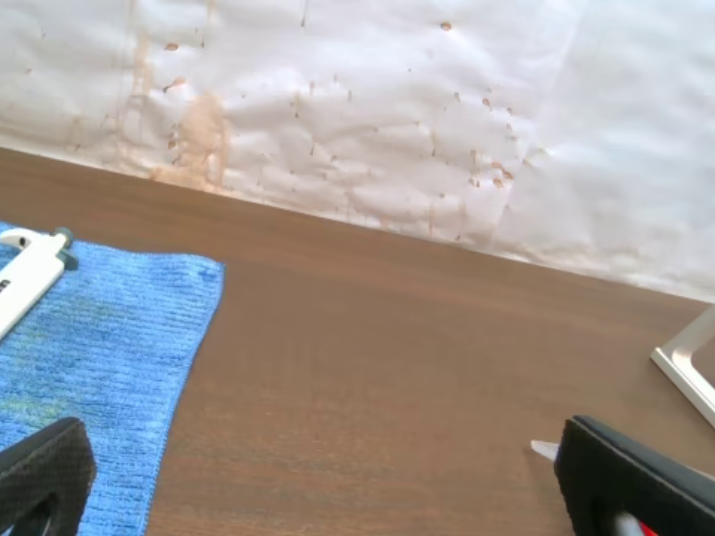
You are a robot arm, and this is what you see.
For this image, is the camera closer to point (192, 314) or not, when compared with point (189, 85)? Answer: yep
Find the depth of point (140, 91). Give it in centimetres. Answer: Close to 52.6 cm.
What is the distance between the camera and point (599, 32), in centimetres? Answer: Around 55.3 cm.
Say the depth of point (365, 378). Give it in centimetres. Answer: About 37.4 cm.
How far away from the viewer does point (353, 280) sit, in centimetres? Answer: 49.5 cm, roughly.
